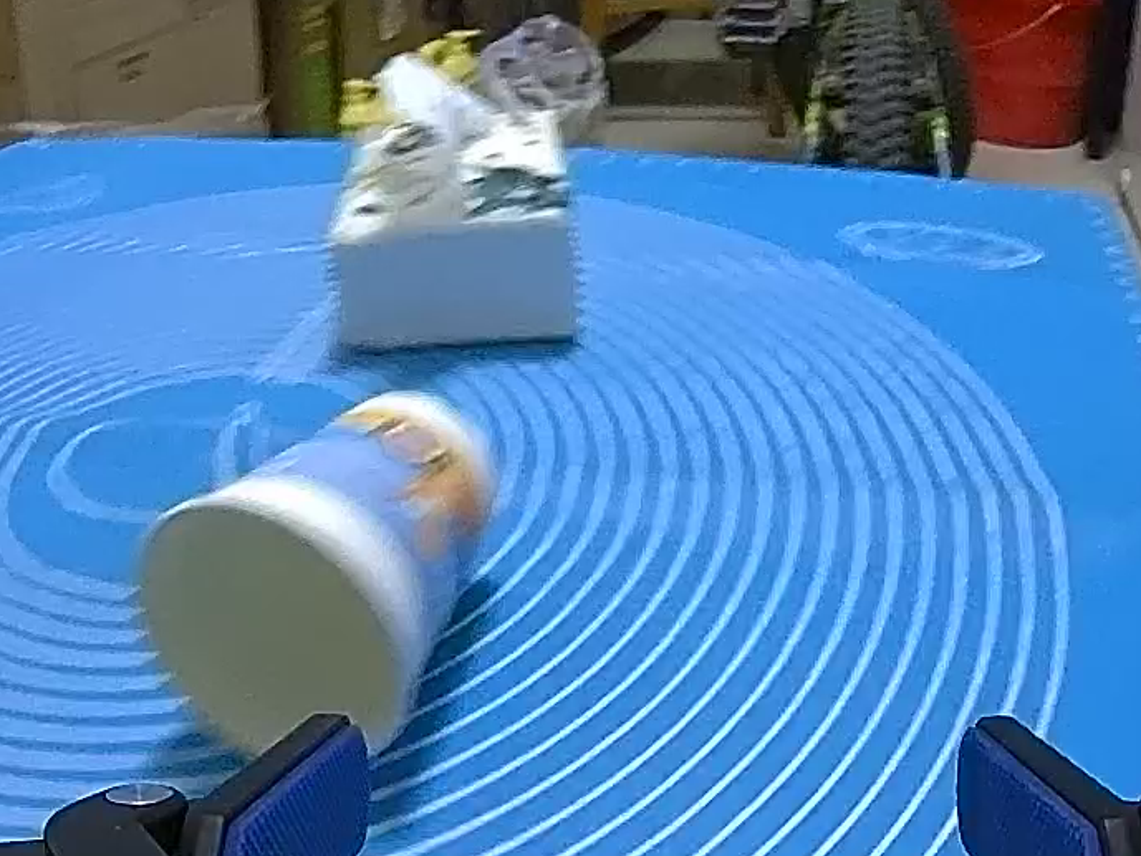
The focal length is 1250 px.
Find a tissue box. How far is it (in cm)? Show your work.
Location: (479, 265)
Edge pixels: (329, 240), (572, 227)
Apparent span = sqrt((572 - 329)**2 + (240 - 227)**2) = 243 px
Real span ~ 8.7 cm
Distance = focal length * real span / apparent span = 1250 * 8.7 / 243 = 44.8 cm
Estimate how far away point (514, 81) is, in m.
1.922
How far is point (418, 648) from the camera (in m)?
0.256
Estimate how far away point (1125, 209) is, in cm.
190.0
